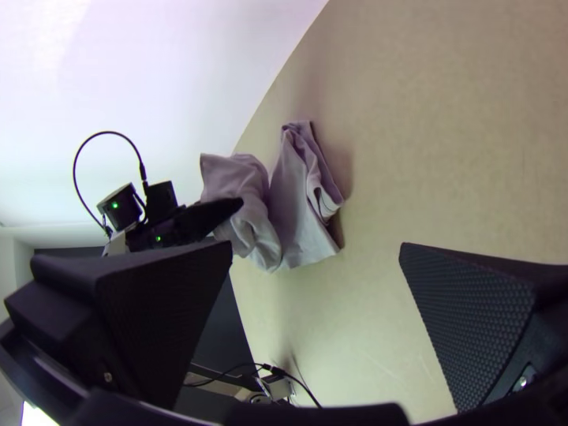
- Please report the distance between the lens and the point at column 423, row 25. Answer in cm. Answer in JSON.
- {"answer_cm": 20.0}
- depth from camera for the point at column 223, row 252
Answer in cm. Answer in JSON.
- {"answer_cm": 10.4}
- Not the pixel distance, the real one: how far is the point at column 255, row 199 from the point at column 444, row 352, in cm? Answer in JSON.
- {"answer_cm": 37.5}
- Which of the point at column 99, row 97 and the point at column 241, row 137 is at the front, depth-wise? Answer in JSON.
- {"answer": "point at column 99, row 97"}
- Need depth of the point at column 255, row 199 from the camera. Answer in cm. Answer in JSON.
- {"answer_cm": 42.7}
